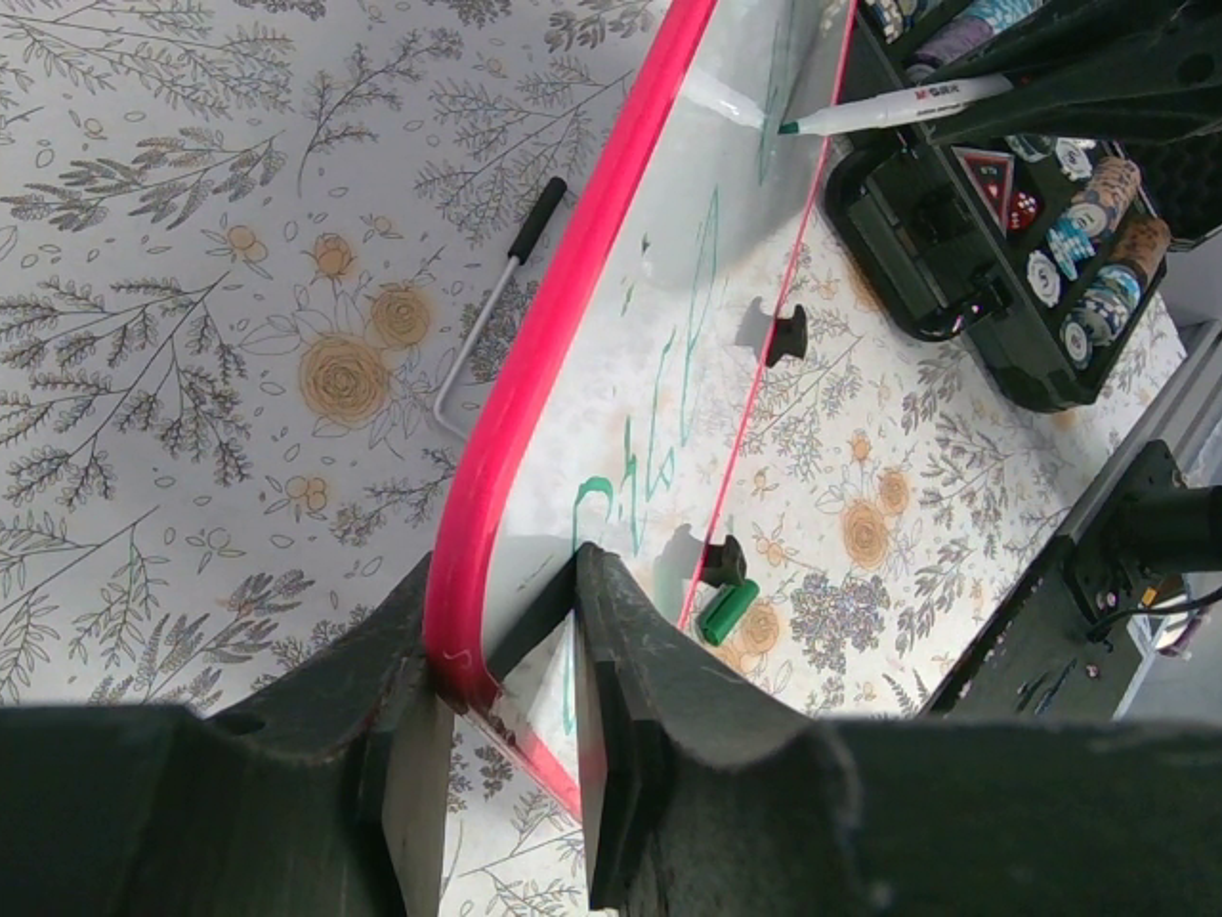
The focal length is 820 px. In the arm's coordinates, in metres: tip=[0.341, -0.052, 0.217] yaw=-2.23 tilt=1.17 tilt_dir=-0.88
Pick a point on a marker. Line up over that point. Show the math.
Marker: pixel (905, 106)
Spot straight below the gripper: (524, 570)
Gap right in the picture ≈ 0.144 m
Gap up in the picture ≈ 0.159 m
Picture right, in the arm's axes = (cos(yaw), sin(yaw)) = (cos(-2.23), sin(-2.23)) = (-0.612, -0.790)
Picture up, in the arm's axes = (-sin(yaw), cos(yaw)) = (0.790, -0.612)
Move = gap right * picture right + gap up * picture up = 0.144 * (-0.612, -0.790) + 0.159 * (0.790, -0.612) = (0.037, -0.211) m
Target = tip + move = (0.341, -0.052) + (0.037, -0.211) = (0.378, -0.263) m
Length of the move = sqrt(0.037^2 + (-0.211)^2) = 0.214 m
Lined up before moving (within 0.02 m)? 0.214 >= 0.02, so no
